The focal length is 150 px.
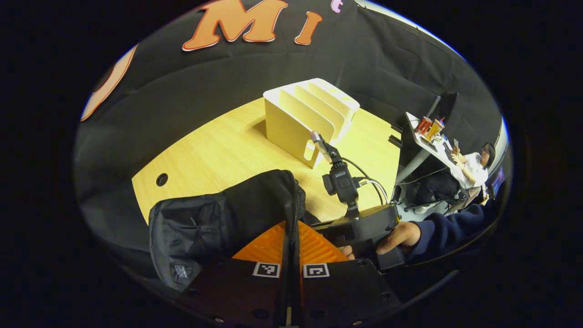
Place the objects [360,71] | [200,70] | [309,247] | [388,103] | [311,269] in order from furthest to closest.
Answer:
[388,103] > [360,71] > [200,70] > [309,247] > [311,269]

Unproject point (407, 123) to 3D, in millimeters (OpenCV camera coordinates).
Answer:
(1034, -436, 912)

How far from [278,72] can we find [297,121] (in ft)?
1.635

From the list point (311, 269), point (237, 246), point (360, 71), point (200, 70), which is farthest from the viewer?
point (360, 71)

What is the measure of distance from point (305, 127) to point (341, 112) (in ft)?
0.966

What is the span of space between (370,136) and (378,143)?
0.056 m

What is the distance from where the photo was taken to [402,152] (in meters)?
1.139

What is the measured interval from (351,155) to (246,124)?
0.447 m

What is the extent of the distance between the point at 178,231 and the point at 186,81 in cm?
50.3

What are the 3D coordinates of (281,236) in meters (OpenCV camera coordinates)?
(-0.007, 0.066, 0.110)

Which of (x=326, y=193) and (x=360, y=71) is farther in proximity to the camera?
(x=360, y=71)

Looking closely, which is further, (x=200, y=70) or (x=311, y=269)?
(x=200, y=70)

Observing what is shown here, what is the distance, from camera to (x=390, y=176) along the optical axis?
18.89 inches

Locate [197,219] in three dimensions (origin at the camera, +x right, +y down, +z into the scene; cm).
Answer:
(-20.9, 13.5, 26.4)

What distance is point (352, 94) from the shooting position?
100.2cm

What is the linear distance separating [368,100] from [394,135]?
1.959 feet

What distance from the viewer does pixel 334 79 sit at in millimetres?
813

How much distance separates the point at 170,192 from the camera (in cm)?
34.3

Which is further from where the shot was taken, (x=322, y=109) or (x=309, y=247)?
(x=322, y=109)

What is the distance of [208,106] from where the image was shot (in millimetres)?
482

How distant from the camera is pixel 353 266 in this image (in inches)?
2.38

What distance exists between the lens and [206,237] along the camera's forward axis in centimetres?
24.7

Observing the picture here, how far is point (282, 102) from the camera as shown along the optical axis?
0.454 meters
